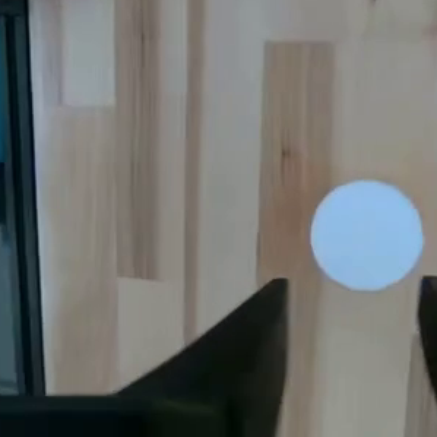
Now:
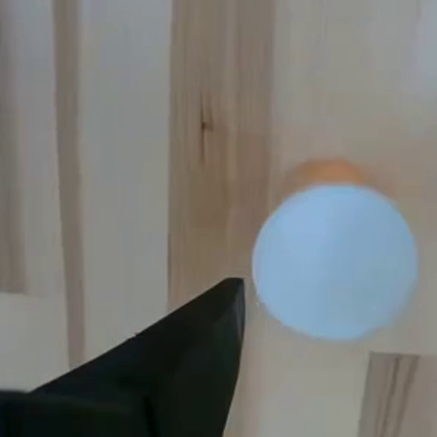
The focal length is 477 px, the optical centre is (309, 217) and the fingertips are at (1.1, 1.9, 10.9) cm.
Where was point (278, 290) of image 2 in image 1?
[340, 269]
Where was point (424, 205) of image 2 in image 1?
out of view
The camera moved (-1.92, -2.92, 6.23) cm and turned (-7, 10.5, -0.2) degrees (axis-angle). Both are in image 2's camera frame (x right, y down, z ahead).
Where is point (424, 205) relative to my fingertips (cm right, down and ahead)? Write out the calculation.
Match in image 1: out of view, so can't triangulate
Depth by eye ≈ 19.6 cm
Right of the camera = (x − centre x) × depth / focal length = (424 − 309) × 19.6 / 477 = 4.7 cm
Down from the camera = (y − centre y) × depth / focal length = (205 − 217) × 19.6 / 477 = -0.5 cm
From the fingertips = (right, down, depth) − fingertips = (4.7, -0.5, 19.6) − (1.1, 1.9, 10.9) = (3.6, -2.4, 8.7) cm
Is that point where the fingertips would close? no
